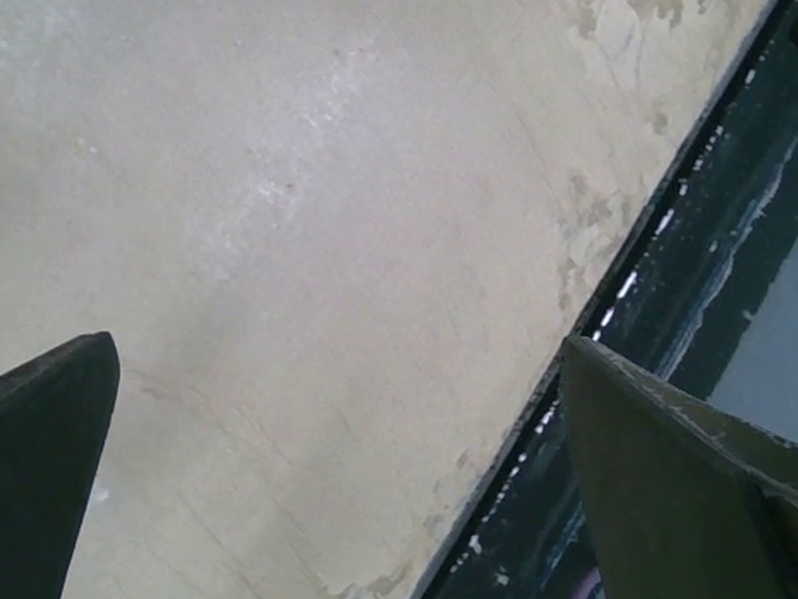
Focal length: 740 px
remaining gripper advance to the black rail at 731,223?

232 mm

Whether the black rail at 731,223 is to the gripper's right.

Yes

